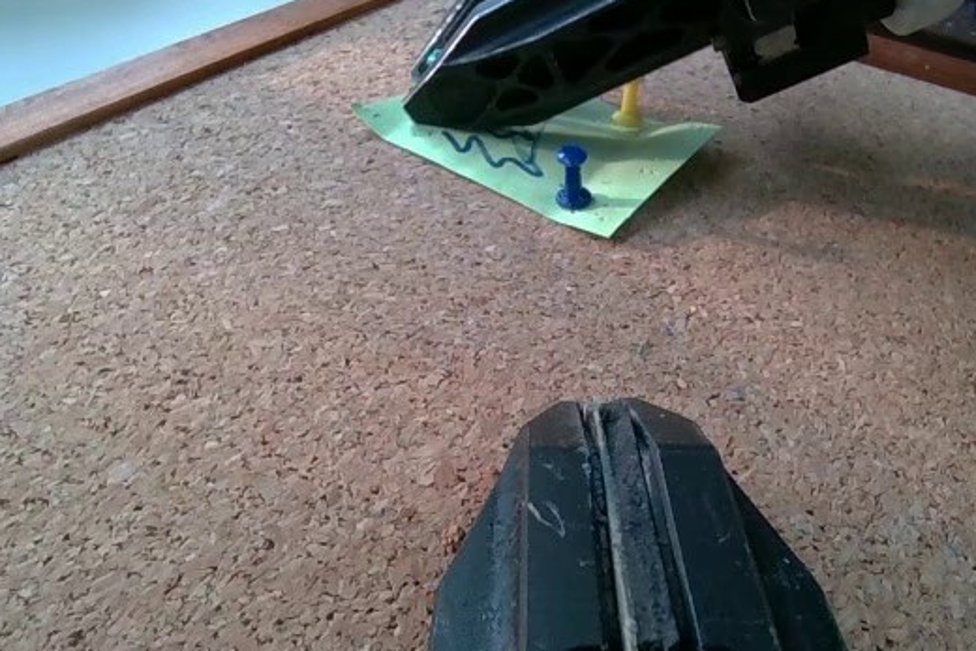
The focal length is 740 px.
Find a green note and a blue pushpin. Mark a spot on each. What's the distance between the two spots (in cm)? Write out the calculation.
Green note: at (513, 160), depth ≈ 17.1 cm
Blue pushpin: at (575, 197), depth ≈ 16.0 cm
Gap across the image ≈ 1.8 cm
Depth gap = 17.1 - 16.0 = 1.1 cm
Straight-line distance = √(gap across the image² + depth gap²) = √(1.8² + 1.1²) = 2.1 cm
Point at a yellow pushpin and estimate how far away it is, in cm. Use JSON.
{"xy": [629, 117], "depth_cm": 18.6}
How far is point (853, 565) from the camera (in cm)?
10.3
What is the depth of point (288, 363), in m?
0.124
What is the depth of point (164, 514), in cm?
10.2
